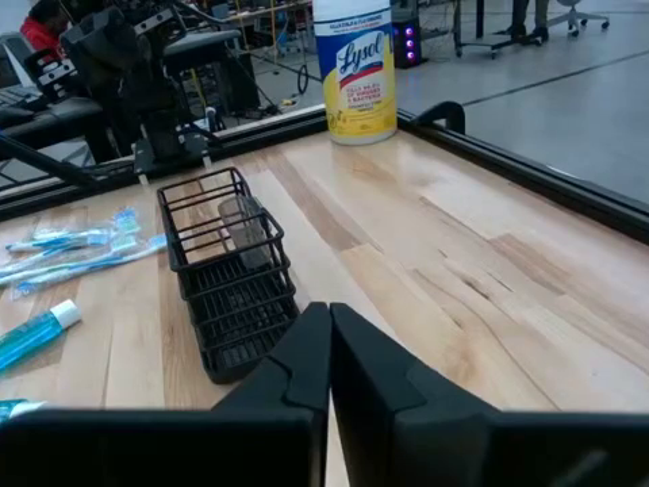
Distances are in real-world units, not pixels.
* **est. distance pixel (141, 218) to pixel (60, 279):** 0.14 meters.
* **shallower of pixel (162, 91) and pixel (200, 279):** Pixel (200, 279).
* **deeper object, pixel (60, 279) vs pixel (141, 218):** Pixel (141, 218).
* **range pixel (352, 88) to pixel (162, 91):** 0.28 meters.
